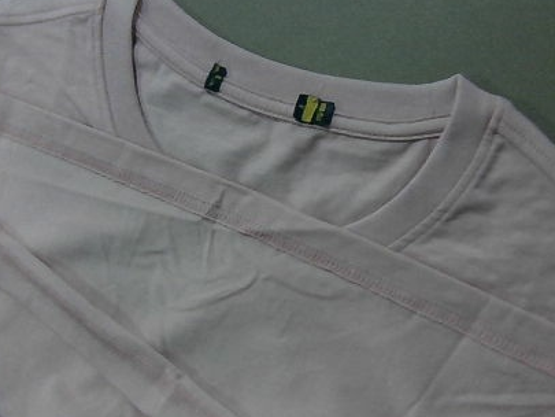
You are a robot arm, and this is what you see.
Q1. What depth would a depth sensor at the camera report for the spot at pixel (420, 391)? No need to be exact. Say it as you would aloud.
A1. Two hundred seventy-four millimetres.

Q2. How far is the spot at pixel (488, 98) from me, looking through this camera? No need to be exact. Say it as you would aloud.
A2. Two hundred seventy millimetres.

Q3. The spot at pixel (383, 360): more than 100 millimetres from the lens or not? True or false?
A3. True.

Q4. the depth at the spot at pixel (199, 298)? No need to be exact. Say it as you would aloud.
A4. Three hundred seven millimetres.

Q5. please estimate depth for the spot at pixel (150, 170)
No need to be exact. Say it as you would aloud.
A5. Three hundred fifteen millimetres.

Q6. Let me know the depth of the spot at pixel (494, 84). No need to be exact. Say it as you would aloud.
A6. Two hundred sixty-nine millimetres.

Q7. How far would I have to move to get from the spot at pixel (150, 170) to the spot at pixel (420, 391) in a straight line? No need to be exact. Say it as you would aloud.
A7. One hundred sixty-five millimetres.

